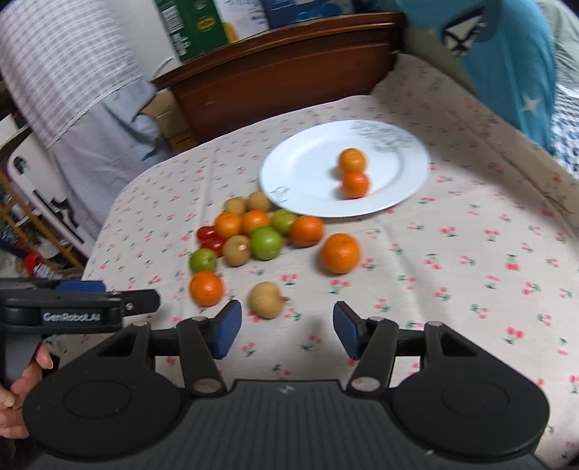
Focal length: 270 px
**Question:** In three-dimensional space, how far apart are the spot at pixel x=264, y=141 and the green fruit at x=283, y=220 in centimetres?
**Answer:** I'd say 21.8 centimeters.

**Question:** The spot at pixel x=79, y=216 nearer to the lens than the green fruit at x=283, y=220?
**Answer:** no

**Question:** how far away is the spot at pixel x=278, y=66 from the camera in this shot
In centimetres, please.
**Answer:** That's 41.7 centimeters.

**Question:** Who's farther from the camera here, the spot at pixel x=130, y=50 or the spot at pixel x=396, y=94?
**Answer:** I think the spot at pixel x=130, y=50.

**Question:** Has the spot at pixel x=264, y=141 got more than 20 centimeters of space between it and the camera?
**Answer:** yes

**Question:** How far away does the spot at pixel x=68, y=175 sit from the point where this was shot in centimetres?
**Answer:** The depth is 57.2 centimeters.

